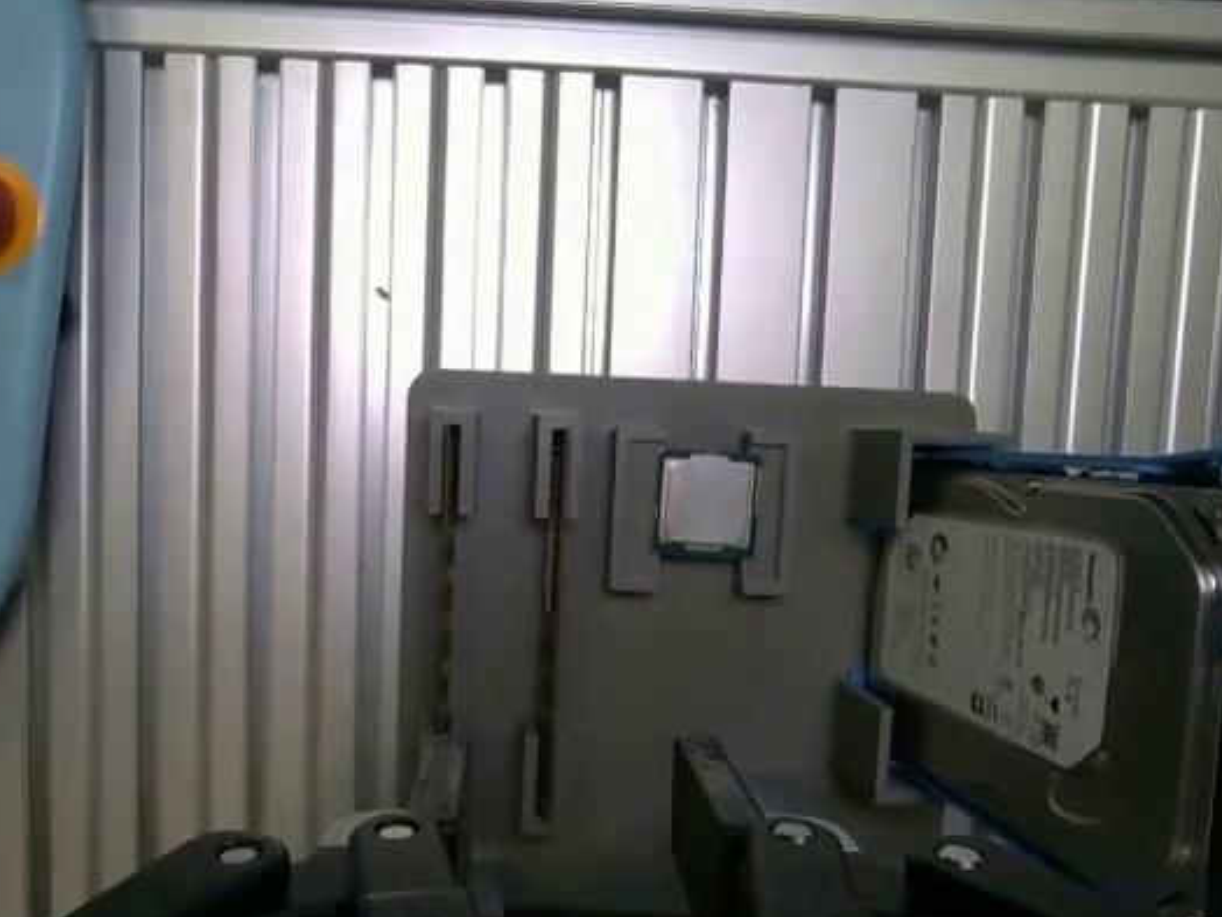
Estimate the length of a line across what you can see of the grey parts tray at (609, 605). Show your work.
Physical size ≈ 17.0 cm
Opposite edges: (405, 609), (868, 625)
Size in pixels = sqrt((868 - 405)^2 + (625 - 609)^2) = 463 px
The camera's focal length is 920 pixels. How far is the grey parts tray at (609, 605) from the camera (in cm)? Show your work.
Distance = focal length * physical size / size in pixels = 920 * 17.0 / 463 = 33.8 cm
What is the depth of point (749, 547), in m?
0.324
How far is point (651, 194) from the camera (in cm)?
33.0
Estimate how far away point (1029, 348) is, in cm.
34.1
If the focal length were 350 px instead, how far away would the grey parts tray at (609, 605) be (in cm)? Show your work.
Distance = focal length * physical size / size in pixels = 350 * 17.0 / 463 = 12.9 cm
